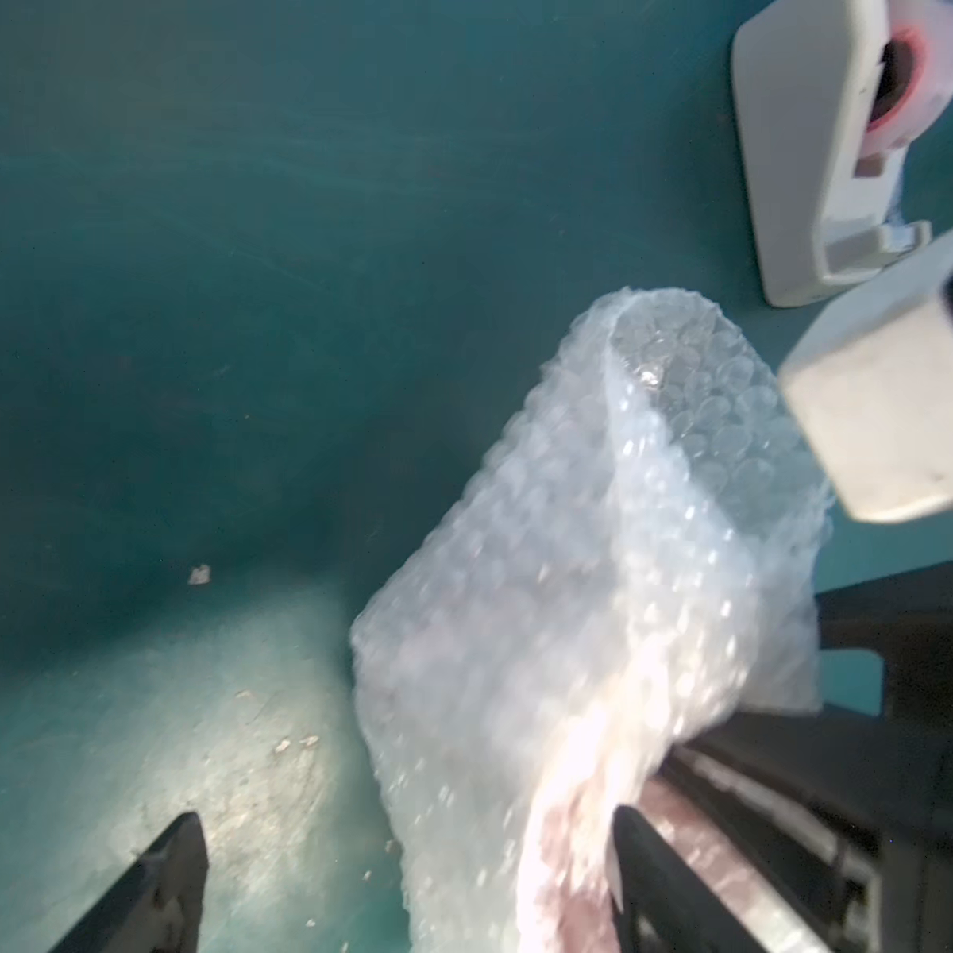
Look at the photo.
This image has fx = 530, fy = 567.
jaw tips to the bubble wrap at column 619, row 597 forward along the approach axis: 0.03 m.
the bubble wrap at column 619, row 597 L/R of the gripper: Right.
